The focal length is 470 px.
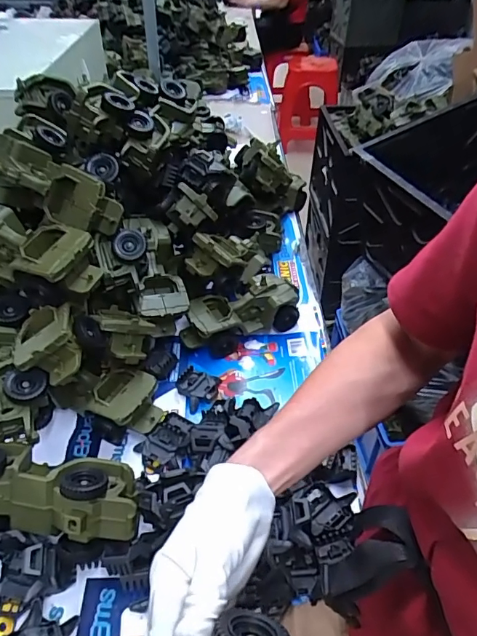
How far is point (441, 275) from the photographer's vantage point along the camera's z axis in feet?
1.05

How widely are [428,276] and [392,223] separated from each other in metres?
0.76

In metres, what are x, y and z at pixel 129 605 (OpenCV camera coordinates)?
(-0.108, 0.285, 0.462)

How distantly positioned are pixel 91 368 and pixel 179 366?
0.452 feet

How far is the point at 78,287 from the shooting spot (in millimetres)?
532

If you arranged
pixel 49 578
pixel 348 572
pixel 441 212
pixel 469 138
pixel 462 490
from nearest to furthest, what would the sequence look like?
pixel 462 490
pixel 348 572
pixel 49 578
pixel 441 212
pixel 469 138

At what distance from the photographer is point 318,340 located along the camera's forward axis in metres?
0.73

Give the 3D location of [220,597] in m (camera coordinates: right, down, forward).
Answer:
(-0.011, 0.173, 0.289)

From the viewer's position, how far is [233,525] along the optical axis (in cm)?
31.9

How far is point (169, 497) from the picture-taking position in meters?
0.51

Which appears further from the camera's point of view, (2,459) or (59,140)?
(59,140)

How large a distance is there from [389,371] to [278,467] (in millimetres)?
121

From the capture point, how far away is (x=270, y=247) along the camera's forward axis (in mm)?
863

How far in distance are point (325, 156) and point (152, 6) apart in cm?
75.3

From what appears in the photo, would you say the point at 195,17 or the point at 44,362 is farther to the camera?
the point at 195,17

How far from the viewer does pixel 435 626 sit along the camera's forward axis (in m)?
0.30

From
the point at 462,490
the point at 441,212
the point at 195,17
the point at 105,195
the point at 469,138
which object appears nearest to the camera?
the point at 462,490

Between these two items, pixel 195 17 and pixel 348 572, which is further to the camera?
pixel 195 17

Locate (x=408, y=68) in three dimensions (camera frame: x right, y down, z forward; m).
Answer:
(0.759, -1.117, 2.085)

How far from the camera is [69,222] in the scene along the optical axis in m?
0.55

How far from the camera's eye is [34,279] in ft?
1.67

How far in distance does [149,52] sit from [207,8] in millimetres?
417

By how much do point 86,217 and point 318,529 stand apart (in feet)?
1.41
